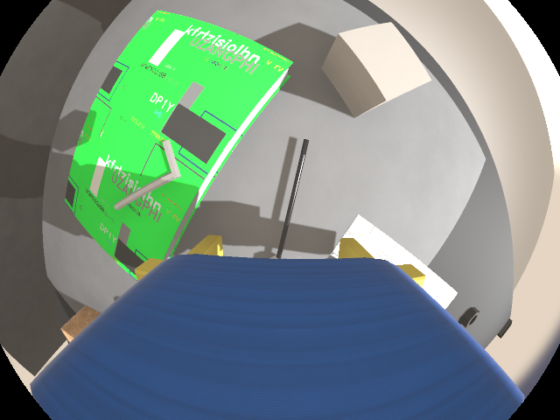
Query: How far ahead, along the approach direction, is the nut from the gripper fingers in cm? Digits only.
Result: 1.2
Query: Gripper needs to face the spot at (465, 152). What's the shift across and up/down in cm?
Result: right 18.4 and up 8.4
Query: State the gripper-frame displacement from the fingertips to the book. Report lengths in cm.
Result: left 6.2, up 9.6 and back 1.9
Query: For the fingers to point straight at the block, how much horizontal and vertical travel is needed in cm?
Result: right 4.7 and up 10.9
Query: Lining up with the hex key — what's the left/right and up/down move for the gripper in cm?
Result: left 7.5 and up 4.9
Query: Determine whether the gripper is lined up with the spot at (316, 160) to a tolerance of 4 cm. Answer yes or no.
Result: No.
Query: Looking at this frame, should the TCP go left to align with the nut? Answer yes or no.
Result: No.
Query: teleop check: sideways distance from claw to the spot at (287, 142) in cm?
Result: right 0.4
